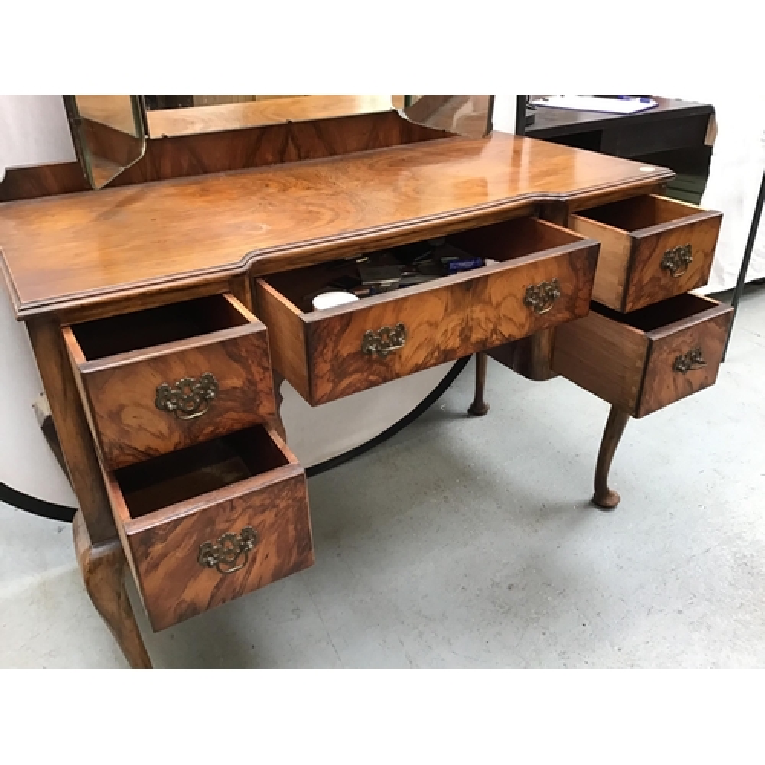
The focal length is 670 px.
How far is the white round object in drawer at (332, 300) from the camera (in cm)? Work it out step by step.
Opposite edges: (312, 307), (357, 296)
Real size: about 6.0 cm
Apparent size = sqrt((357 - 312)^2 + (307 - 296)^2) = 46 px
Distance from the camera = focal length * real size / apparent size = 670 * 6.0 / 46 = 87.4 cm
